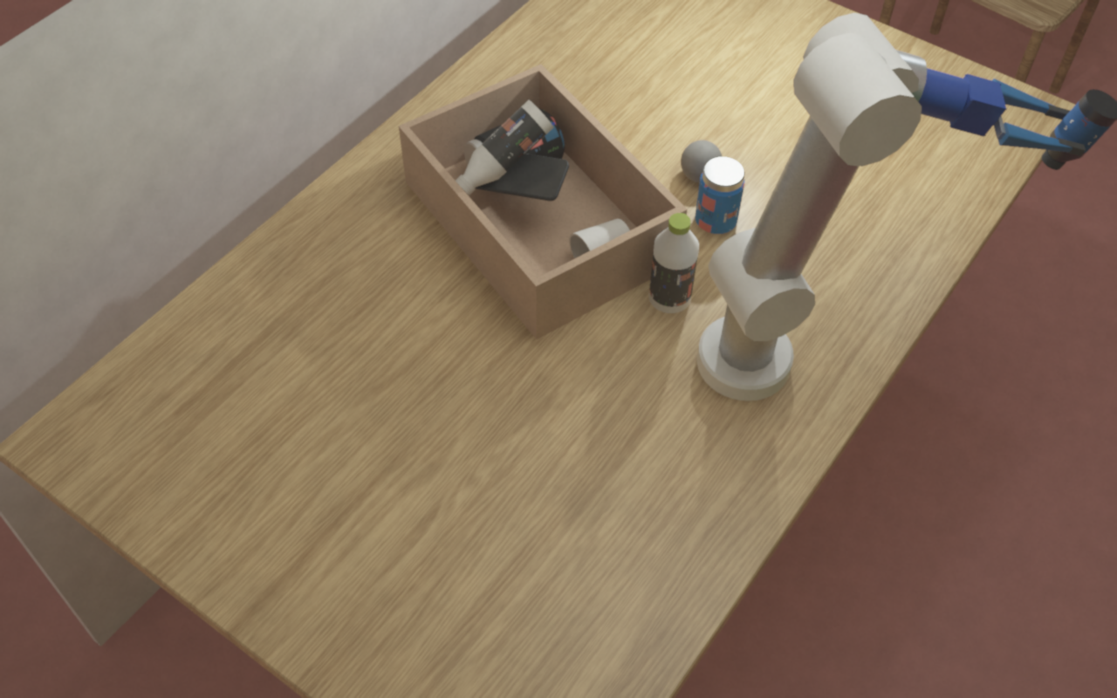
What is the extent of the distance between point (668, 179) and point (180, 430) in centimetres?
84.3

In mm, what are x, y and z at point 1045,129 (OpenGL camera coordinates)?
(813, 367, -1995)

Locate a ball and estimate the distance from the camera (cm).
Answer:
(698, 158), 186.3 cm

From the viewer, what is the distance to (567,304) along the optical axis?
1.70 meters

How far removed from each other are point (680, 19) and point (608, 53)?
0.16 m

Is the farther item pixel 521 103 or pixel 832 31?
pixel 521 103

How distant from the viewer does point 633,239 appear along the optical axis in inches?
66.40

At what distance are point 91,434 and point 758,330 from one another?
905 millimetres

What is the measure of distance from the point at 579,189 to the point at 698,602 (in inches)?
28.30

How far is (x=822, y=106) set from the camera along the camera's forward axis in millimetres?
1315

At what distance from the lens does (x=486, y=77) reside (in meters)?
2.06

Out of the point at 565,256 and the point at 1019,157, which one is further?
the point at 1019,157

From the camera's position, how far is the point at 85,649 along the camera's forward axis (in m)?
2.31

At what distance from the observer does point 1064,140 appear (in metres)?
1.52

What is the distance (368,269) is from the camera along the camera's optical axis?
5.899 feet

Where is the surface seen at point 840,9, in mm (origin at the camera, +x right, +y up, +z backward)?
(516, 621, -2182)

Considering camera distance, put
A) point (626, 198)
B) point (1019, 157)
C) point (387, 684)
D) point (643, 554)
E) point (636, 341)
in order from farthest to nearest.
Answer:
point (1019, 157)
point (626, 198)
point (636, 341)
point (643, 554)
point (387, 684)

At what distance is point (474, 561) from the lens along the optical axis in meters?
1.51
